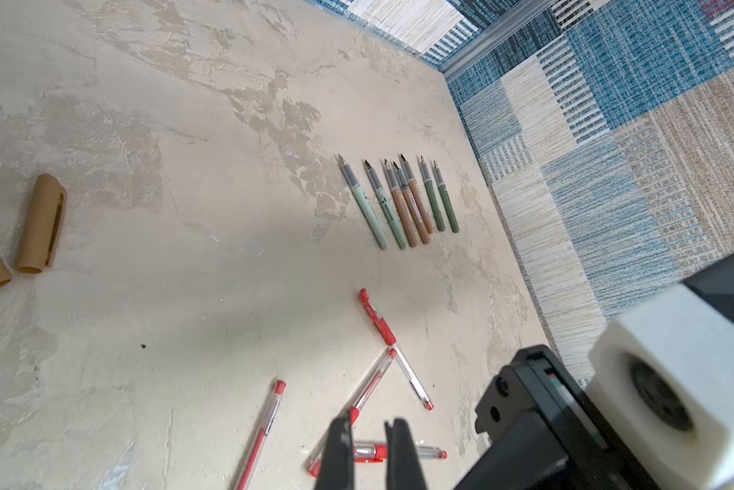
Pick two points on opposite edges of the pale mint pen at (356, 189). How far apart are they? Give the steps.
Physical size: about 12.5 cm
Endpoints: (339, 155), (386, 247)
Apparent size = sqrt((386 - 339)^2 + (247 - 155)^2) = 103 px
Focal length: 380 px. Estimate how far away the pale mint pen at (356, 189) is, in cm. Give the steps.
Depth = focal length * physical size / apparent size = 380 * 12.5 / 103 = 46.1 cm
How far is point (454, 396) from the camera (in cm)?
48.0
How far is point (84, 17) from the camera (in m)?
0.306
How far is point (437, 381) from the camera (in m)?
0.467
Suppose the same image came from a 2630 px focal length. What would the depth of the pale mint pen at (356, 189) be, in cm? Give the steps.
Depth = focal length * physical size / apparent size = 2630 * 12.5 / 103 = 319.2 cm
